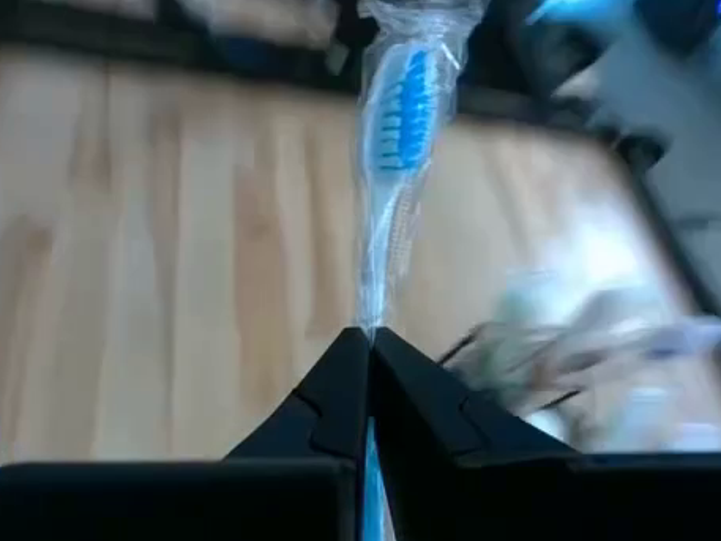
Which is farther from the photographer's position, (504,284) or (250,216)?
(504,284)

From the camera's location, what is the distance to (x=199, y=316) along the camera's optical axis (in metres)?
0.360

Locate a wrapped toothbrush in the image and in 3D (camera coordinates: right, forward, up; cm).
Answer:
[404, 98], at (1.0, 11.9, 3.9)

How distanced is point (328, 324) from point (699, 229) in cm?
213.6

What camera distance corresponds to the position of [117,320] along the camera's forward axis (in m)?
0.337

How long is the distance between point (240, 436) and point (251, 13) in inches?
16.71

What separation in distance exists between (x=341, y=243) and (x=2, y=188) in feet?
0.847

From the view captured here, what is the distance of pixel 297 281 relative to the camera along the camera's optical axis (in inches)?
15.88

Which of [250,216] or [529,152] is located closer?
[250,216]

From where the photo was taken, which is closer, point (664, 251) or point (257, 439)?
point (257, 439)

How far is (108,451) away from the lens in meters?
0.295

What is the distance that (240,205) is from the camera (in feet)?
1.380

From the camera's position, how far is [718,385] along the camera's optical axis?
50.8 centimetres

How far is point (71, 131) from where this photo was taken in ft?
1.308

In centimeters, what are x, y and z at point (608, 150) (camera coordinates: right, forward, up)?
(30.3, 65.0, 14.7)

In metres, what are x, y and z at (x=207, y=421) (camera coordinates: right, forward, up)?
(-0.098, 0.326, -0.097)

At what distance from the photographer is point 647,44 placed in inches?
107.91

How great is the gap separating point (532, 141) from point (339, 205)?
0.910 ft
